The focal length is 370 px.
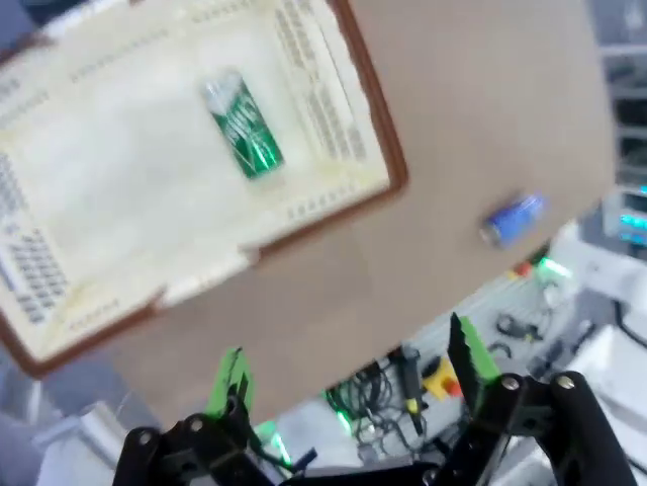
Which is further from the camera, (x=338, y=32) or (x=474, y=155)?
(x=474, y=155)

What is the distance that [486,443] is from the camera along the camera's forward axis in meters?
0.071

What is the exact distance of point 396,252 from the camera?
0.569 m

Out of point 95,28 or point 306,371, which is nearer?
point 95,28

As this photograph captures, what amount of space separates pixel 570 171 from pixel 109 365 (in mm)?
961

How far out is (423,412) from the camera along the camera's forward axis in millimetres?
901

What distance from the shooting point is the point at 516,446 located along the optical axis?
101.8cm

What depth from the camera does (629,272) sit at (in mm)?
658

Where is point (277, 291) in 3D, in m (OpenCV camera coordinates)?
(-0.066, 0.060, 0.515)

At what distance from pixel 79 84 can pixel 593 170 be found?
1037 millimetres

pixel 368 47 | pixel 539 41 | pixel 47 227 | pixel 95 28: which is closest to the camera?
pixel 95 28

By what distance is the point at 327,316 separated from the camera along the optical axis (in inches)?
21.86

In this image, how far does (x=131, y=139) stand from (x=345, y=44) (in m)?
0.282

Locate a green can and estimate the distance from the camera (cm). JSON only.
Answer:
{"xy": [243, 124], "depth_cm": 39.4}

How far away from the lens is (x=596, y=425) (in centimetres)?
6.5

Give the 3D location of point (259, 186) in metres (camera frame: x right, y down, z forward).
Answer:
(-0.083, -0.080, 0.464)

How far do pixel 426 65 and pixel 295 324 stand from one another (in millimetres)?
442

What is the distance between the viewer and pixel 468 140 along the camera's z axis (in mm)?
561
